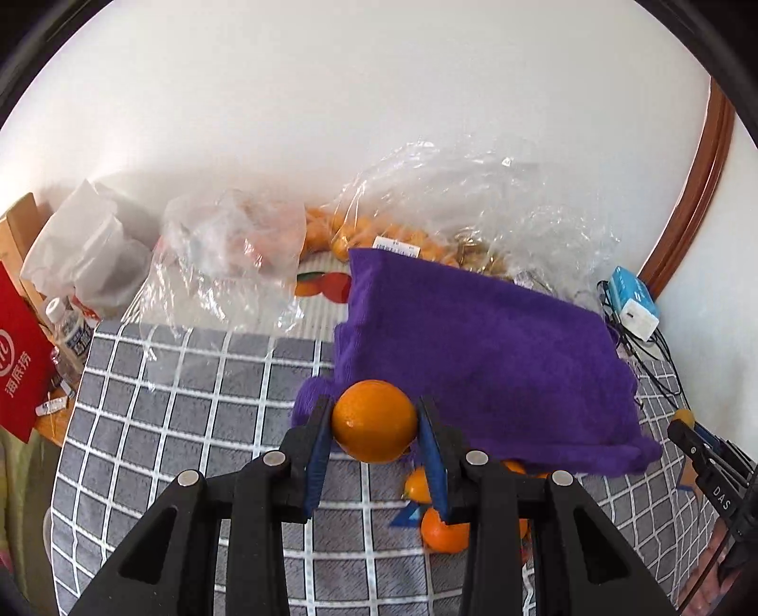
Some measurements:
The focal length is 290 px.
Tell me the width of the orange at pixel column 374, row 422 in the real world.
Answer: 3.2 centimeters
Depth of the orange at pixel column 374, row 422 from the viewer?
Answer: 10.3 centimeters
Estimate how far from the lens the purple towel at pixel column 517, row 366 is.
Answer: 28.2 centimeters
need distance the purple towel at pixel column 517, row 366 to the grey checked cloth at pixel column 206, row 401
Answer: 30.1 centimeters
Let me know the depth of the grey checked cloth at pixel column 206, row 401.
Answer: 21.0 centimeters
